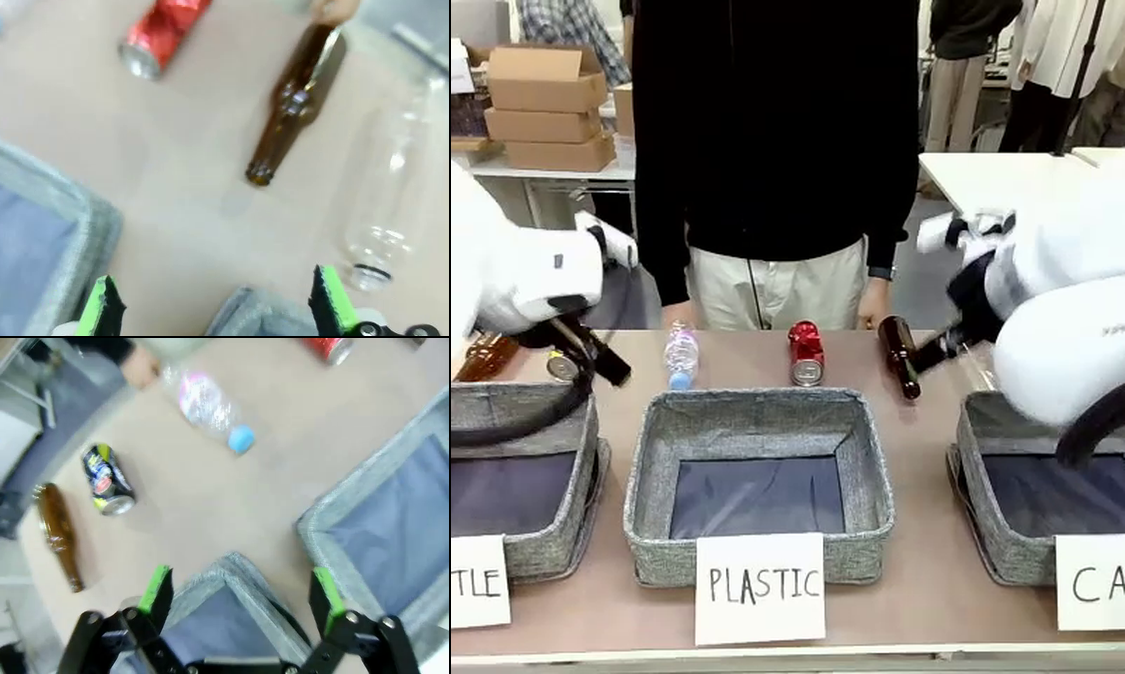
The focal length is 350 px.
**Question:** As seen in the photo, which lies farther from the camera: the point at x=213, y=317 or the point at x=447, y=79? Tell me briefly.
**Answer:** The point at x=447, y=79 lies farther out.

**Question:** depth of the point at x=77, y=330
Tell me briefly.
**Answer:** That's 10.2 cm.

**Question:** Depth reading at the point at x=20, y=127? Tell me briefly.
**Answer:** The camera is 33.4 cm from the point at x=20, y=127.

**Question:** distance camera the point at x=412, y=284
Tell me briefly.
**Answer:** 35.0 cm or so.

